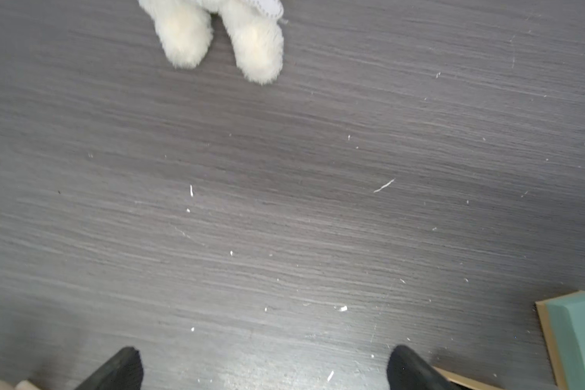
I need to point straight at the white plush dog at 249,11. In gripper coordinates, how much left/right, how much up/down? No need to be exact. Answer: left: 1 cm; up: 13 cm
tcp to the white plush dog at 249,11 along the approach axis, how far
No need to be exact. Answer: 19 cm
